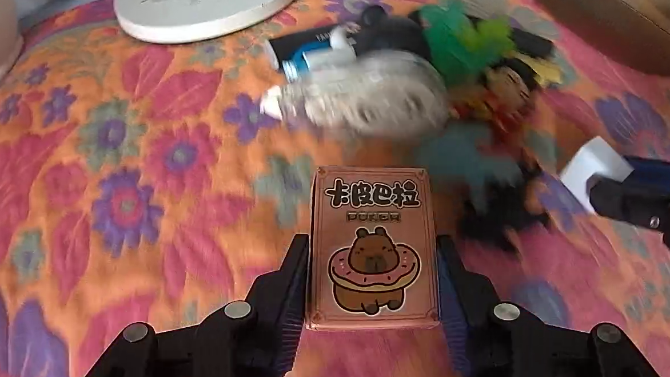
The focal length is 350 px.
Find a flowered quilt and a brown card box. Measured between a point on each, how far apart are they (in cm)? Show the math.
Flowered quilt: at (124, 183), depth: about 13.5 cm
Brown card box: at (372, 219), depth: about 11.1 cm
Gap in the image plane: about 11.6 cm
Depth gap = 13.5 - 11.1 = 2.4 cm
Straight-line distance = sqrt(gap in the image plane^2 + depth gap^2) = sqrt(11.6^2 + 2.4^2) = 11.8 cm
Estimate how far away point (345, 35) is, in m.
0.165
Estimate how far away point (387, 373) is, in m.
0.109
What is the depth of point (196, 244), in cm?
12.7
